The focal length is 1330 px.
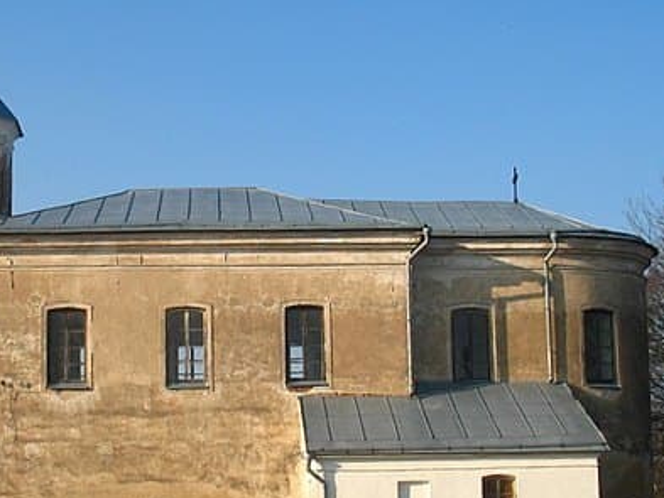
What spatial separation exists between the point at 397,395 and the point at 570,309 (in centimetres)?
472

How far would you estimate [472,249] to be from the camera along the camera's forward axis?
1092 inches

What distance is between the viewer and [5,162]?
92.7 feet

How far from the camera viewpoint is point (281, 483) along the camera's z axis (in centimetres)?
2505

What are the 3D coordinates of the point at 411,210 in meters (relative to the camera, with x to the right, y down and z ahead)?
(1.78, -0.87, 30.16)

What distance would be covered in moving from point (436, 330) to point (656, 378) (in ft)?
36.5

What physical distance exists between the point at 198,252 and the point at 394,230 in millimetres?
3834

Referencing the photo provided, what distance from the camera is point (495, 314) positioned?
27.6m

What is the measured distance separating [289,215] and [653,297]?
14.3m

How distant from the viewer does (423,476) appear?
2357 cm

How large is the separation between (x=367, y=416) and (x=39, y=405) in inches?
247

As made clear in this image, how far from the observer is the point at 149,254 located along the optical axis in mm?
25687

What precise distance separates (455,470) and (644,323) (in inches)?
310

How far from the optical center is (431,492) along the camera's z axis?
2353cm

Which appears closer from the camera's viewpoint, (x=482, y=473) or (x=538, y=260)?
(x=482, y=473)

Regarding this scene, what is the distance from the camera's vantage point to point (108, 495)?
24.8 metres

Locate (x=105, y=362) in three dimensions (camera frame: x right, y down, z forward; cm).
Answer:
(-436, 218, 2526)

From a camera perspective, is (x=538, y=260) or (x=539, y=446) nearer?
(x=539, y=446)

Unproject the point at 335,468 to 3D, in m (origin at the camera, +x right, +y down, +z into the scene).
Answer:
(0.06, 3.88, 23.37)

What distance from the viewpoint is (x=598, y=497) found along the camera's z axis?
23940mm
